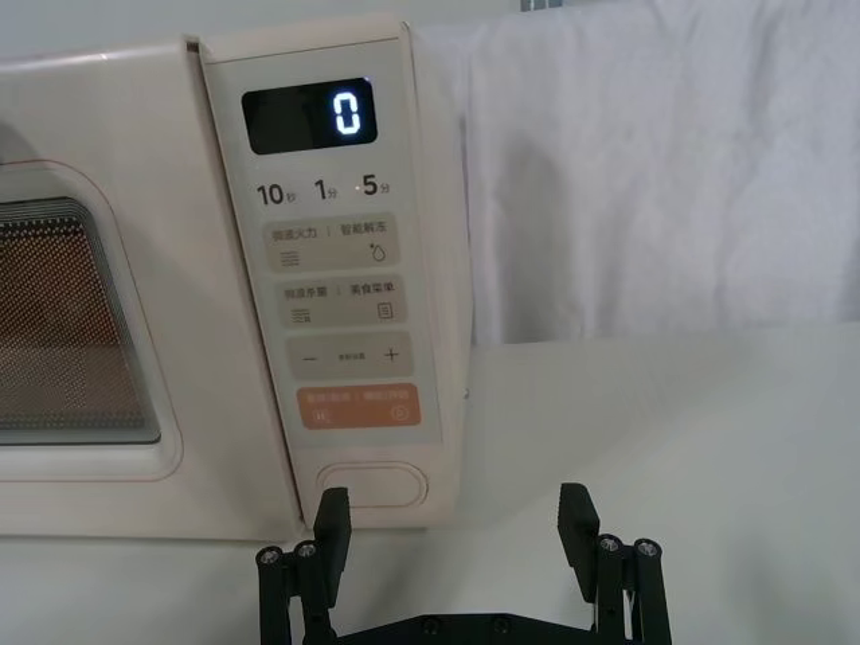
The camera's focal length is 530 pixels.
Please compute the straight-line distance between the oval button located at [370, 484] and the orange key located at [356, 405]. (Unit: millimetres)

~47 millimetres

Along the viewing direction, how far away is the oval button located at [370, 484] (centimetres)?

~26.9 centimetres

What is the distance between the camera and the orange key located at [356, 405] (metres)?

~0.252 metres

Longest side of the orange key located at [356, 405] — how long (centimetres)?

~5.8 centimetres

